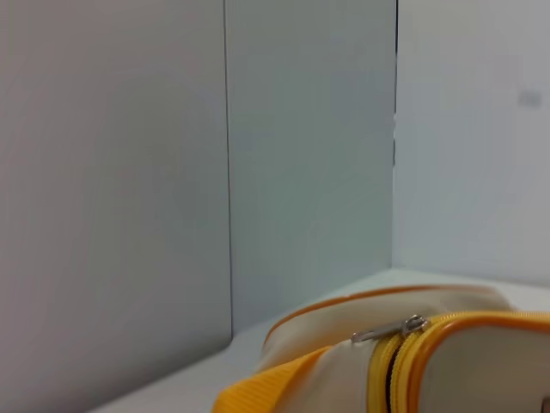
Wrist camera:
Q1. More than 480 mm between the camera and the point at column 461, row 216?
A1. Yes.

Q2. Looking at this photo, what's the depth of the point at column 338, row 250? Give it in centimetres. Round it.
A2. 80 cm.

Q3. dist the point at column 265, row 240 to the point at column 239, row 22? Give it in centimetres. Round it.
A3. 26 cm.

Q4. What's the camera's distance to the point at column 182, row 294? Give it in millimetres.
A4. 560 mm.

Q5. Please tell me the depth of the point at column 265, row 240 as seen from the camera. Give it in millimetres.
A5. 668 mm.

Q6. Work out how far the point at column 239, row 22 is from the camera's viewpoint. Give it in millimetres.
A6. 611 mm.

